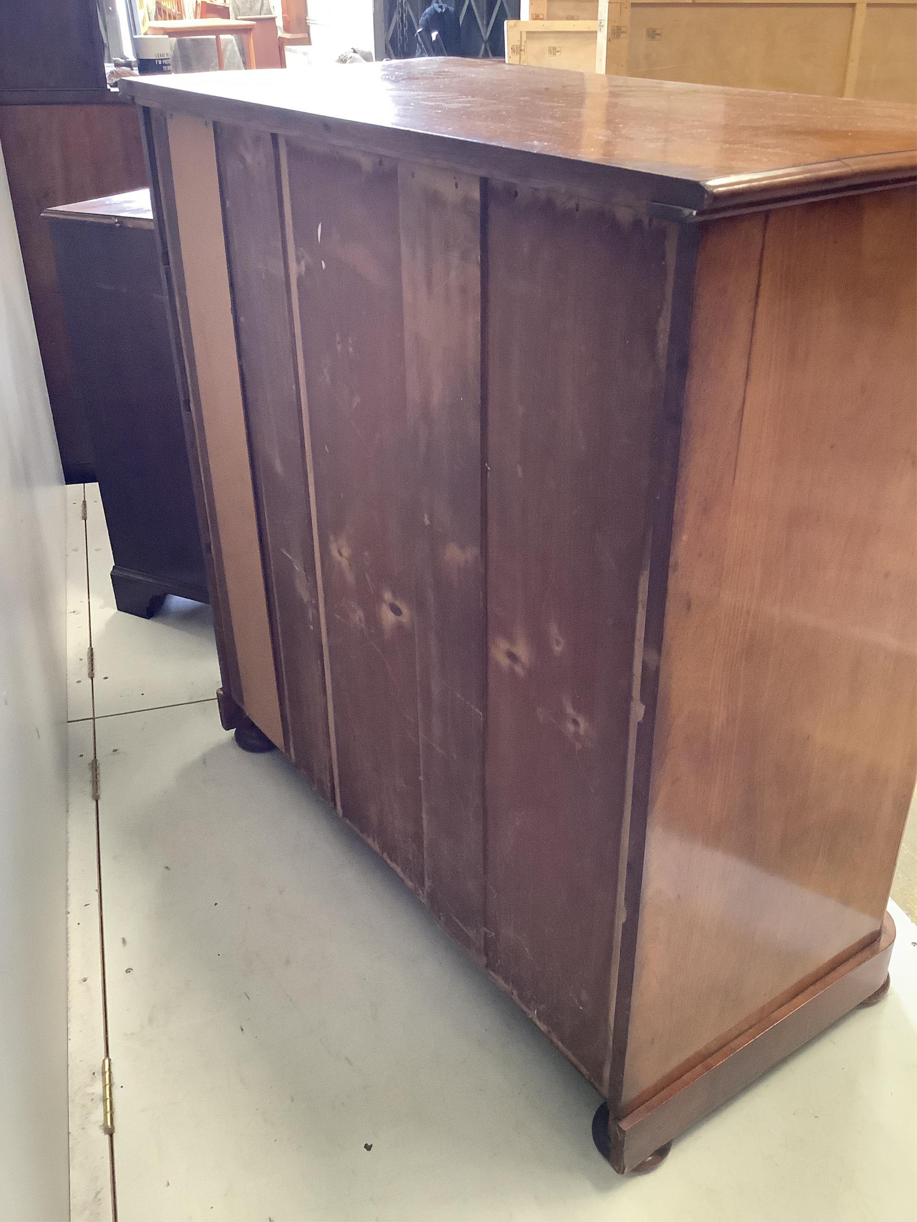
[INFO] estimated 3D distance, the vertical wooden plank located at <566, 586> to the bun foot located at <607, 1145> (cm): 69
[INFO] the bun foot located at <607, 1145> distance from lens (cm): 175
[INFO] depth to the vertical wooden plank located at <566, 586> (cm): 153
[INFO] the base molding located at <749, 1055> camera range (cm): 179
